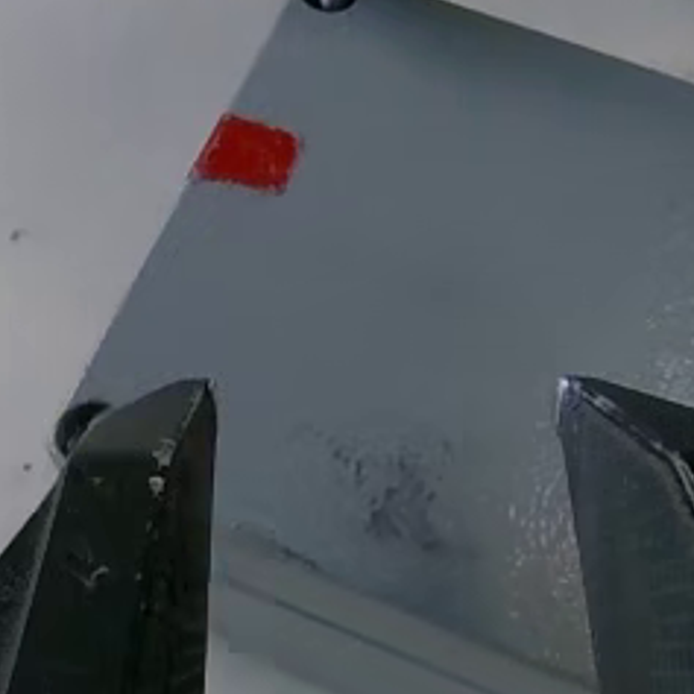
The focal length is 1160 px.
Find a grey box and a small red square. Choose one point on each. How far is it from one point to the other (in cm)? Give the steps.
Grey box: at (519, 209), depth ≈ 13.2 cm
Small red square: at (253, 156), depth ≈ 13.4 cm
Gap across the image ≈ 3.1 cm
Depth gap = 13.4 - 13.2 = 0.2 cm
Straight-line distance = sqrt(gap across the image^2 + depth gap^2) = sqrt(3.1^2 + 0.2^2) = 3.1 cm
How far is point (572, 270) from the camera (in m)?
0.129
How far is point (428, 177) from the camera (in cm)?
13.4
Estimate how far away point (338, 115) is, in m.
0.137
